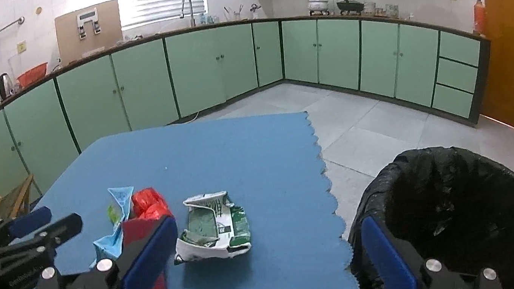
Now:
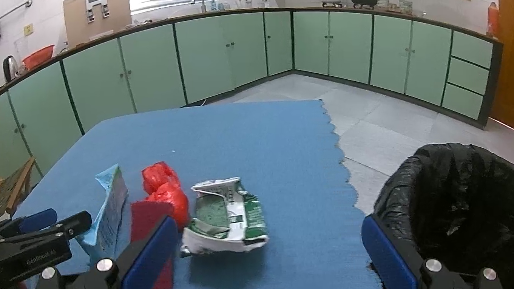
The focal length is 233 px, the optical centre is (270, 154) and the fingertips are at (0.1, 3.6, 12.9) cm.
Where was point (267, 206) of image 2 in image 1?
[253, 216]
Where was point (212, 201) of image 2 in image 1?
[202, 214]
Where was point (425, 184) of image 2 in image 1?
[405, 189]
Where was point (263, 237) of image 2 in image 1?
[246, 245]
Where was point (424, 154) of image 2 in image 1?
[402, 160]
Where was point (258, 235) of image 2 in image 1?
[242, 243]
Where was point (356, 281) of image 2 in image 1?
[335, 283]
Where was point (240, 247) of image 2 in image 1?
[225, 254]
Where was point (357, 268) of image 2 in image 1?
[336, 271]
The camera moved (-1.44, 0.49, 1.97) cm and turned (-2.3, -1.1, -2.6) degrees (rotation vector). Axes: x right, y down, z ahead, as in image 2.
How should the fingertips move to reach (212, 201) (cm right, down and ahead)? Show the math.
In image 1: (202, 214)
Lens distortion: small
With the camera's turn undone = (202, 214) rotated by (2.3, 1.1, 2.6) degrees = (205, 201)
Disparity in x = 205 - 212 = -7 px, too small to triangulate
Estimated depth ~ 23.5 cm
Right of the camera ~ -6.2 cm
Down from the camera ~ 4.9 cm
Offset = (right, down, depth) - fingertips = (-6.2, 4.9, 23.5) - (0.1, 3.6, 12.9) = (-6.3, 1.3, 10.6) cm
Would the fingertips close on that exact spot? no
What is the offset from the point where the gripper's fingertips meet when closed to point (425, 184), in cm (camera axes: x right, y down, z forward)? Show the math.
In image 1: (405, 189)
Lens distortion: too large to triangulate
Estimated depth ~ 24.3 cm
Right of the camera ~ 19.4 cm
Down from the camera ~ 3.8 cm
Offset = (right, down, depth) - fingertips = (19.4, 3.8, 24.3) - (0.1, 3.6, 12.9) = (19.3, 0.2, 11.4) cm
Would the fingertips close on that exact spot? no
